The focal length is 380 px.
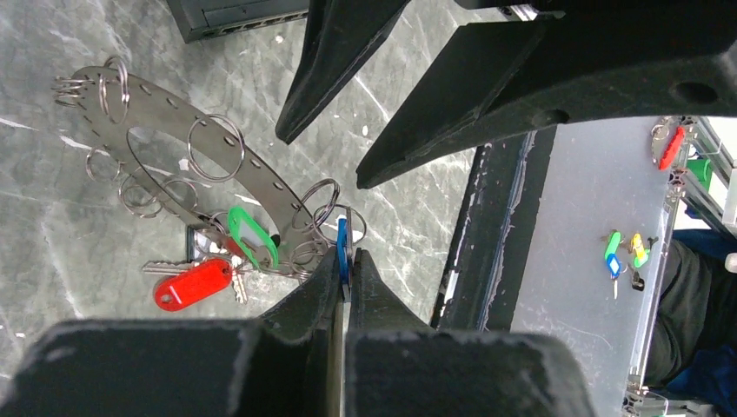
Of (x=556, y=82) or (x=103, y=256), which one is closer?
(x=556, y=82)

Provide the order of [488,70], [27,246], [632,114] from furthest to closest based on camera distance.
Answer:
[27,246] > [488,70] > [632,114]

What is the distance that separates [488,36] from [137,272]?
23.2 cm

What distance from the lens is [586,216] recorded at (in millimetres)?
524

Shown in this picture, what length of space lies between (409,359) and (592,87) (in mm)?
87

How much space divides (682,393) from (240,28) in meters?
1.082

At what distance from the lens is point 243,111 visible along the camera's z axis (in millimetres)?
258

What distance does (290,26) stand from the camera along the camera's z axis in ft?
0.892

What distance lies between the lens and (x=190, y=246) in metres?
0.246

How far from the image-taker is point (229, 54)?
25.0 cm

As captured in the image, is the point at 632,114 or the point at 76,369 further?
the point at 632,114

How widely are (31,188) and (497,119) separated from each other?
0.237 m

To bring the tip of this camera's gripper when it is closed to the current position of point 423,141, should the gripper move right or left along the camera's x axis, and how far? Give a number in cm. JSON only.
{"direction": "right", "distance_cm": 2.5}

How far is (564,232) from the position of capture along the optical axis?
0.493 metres

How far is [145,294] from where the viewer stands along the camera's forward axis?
0.766 feet

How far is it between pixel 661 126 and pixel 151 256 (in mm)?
784

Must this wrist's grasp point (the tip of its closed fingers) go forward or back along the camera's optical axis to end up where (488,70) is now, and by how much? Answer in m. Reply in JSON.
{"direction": "back", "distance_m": 0.035}

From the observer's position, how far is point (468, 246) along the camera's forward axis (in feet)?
1.295

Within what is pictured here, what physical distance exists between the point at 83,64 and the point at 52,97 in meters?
0.025

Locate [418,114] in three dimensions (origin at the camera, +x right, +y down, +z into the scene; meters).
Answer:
(0.019, -0.035, 0.138)

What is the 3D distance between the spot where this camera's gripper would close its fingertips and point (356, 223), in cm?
16.7

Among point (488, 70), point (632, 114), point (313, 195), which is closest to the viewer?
point (632, 114)

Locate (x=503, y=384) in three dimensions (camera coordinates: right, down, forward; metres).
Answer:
(0.011, 0.014, 0.031)

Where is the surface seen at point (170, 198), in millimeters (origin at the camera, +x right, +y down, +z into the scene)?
(-122, -8, 232)

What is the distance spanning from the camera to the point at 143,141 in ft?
0.743

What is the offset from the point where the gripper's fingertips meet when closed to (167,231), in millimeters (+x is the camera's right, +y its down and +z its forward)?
(-121, -4, 88)

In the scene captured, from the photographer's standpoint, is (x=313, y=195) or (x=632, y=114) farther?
(x=313, y=195)
